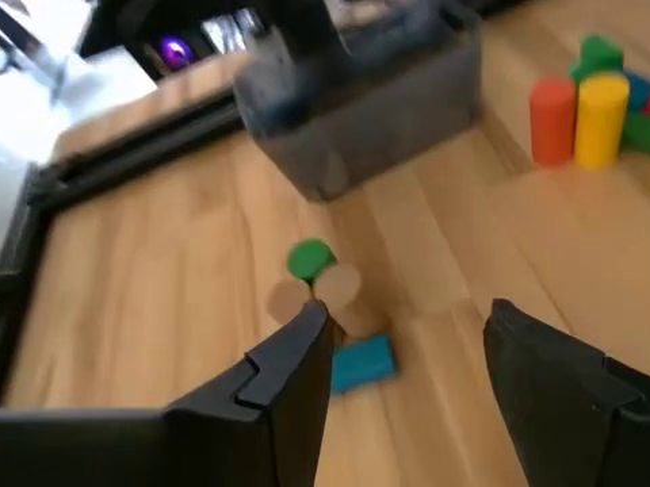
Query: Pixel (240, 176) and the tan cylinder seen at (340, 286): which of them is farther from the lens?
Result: Pixel (240, 176).
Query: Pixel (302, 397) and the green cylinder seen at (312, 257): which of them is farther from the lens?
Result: The green cylinder seen at (312, 257).
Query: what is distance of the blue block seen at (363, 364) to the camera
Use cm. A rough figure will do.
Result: 27 cm.
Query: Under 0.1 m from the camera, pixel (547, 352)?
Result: Yes.
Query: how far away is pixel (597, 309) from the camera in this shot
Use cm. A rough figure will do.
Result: 25 cm.
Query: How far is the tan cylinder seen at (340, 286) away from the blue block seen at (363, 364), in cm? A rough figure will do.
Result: 5 cm.
